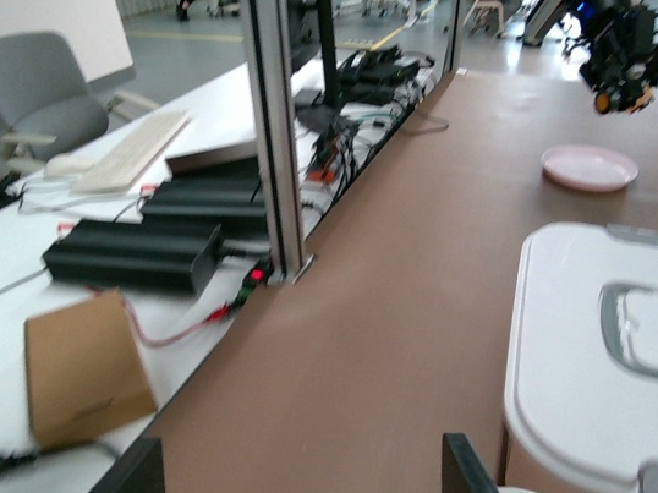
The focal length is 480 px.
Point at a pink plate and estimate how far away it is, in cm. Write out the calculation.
Location: (590, 168)
Endpoints: (540, 163), (636, 174)
Size in pixels = sqrt((636 - 540)**2 + (174 - 163)**2) = 97 px
True size ~ 18.4 cm
Depth = focal length * true size / size in pixels = 480 * 18.4 / 97 = 91.1 cm
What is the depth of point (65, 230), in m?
0.866
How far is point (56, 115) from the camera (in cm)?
192.1
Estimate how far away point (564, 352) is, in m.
0.392
